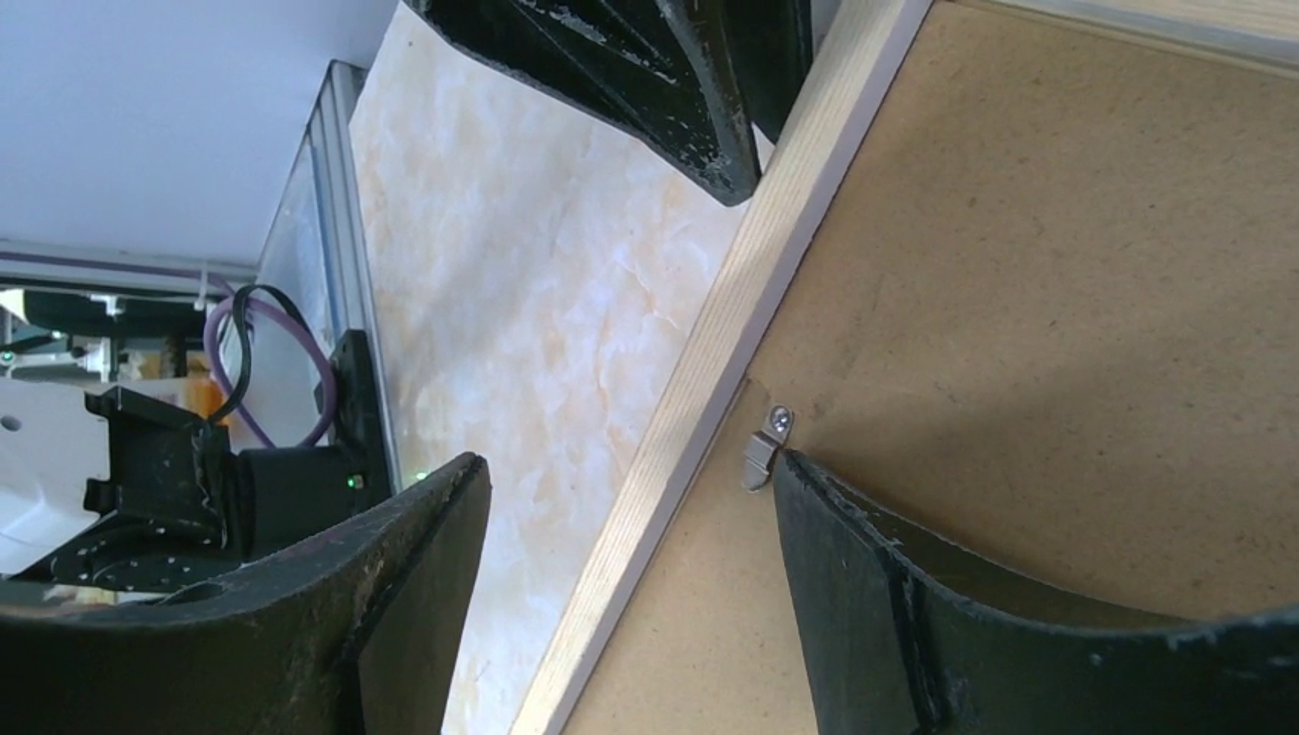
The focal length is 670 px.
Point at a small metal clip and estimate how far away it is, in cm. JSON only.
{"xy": [769, 440], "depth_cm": 15.6}
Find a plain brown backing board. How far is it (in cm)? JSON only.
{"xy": [1025, 359], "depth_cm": 11.4}
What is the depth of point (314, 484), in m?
0.362
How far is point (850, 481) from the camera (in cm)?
14.0
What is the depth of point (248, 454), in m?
0.355
